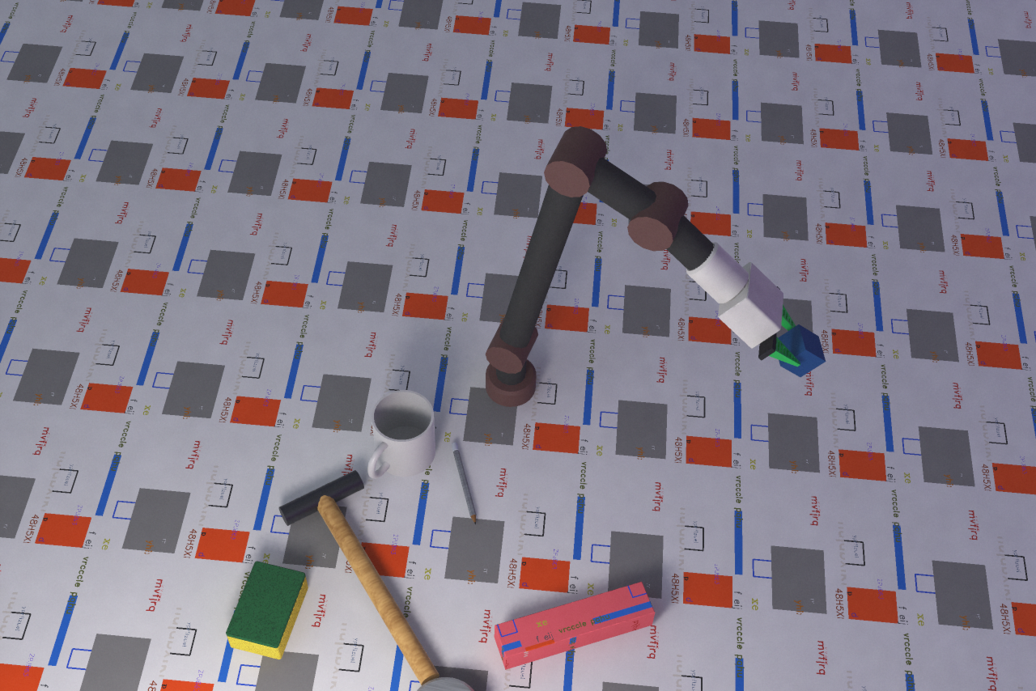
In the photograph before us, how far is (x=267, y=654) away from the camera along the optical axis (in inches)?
64.70

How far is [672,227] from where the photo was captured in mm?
1502

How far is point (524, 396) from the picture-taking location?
1863mm

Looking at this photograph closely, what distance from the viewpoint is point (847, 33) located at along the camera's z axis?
2359 millimetres

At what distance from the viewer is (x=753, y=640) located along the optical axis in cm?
168.0

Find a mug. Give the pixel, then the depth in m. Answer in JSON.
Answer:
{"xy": [402, 424], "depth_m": 1.846}

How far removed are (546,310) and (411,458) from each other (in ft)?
1.112

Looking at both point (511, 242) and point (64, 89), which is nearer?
point (511, 242)

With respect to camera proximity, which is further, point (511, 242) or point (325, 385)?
point (511, 242)

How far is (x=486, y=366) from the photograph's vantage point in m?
1.918

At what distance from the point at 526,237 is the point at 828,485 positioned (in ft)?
1.927

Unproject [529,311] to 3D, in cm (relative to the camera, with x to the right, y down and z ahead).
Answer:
(1.5, -4.2, 171.5)

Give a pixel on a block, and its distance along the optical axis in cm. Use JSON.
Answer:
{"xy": [802, 350], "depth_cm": 157.3}

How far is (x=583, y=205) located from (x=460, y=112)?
28.0cm

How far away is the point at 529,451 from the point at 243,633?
0.451 meters

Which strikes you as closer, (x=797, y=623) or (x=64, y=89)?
(x=797, y=623)

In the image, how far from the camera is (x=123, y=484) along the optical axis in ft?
5.875

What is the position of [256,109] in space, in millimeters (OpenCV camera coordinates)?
(-425, -384, 2213)

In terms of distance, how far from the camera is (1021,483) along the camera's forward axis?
182.4 centimetres
